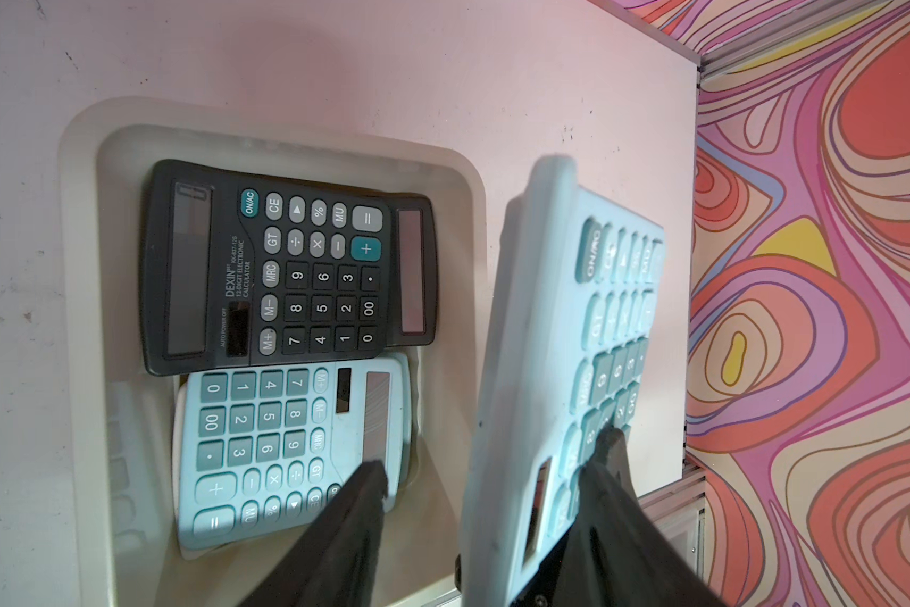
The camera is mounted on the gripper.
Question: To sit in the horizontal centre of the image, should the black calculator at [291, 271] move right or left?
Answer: right

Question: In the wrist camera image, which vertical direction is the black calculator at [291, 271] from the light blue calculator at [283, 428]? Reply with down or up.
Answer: up

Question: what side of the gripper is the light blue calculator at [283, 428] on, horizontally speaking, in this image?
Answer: left

